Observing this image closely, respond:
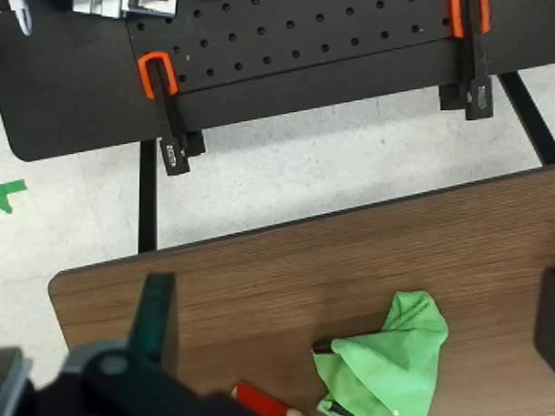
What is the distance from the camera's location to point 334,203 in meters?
1.462

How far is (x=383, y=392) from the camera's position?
643mm

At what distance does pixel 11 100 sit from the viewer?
63.6cm

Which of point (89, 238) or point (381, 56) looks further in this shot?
point (89, 238)

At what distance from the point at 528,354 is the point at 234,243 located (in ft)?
1.047

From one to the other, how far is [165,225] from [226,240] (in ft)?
2.767

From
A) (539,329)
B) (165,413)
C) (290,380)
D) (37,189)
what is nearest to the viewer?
(165,413)

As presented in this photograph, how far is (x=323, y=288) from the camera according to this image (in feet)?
2.218

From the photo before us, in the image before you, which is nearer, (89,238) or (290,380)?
(290,380)

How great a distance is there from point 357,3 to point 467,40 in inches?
3.99

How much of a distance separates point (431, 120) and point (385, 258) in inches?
31.75

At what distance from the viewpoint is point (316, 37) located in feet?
2.005

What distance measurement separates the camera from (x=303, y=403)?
2.326 feet

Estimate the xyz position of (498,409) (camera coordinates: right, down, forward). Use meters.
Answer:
(0.232, 0.212, 0.706)

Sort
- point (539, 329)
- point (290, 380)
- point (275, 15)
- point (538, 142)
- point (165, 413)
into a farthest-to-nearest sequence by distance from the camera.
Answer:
point (538, 142) → point (290, 380) → point (275, 15) → point (539, 329) → point (165, 413)

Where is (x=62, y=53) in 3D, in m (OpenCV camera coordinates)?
(-0.202, -0.145, 0.622)

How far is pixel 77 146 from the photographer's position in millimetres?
647

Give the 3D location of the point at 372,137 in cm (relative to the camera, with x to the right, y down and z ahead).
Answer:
(19.9, -14.8, 142.3)

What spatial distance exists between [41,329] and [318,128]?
79.9 centimetres

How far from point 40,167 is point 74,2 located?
2.992 ft

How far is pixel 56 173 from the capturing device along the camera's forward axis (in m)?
1.441

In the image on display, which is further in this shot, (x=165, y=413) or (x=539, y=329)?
(x=539, y=329)

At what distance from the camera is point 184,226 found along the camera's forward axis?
58.44 inches
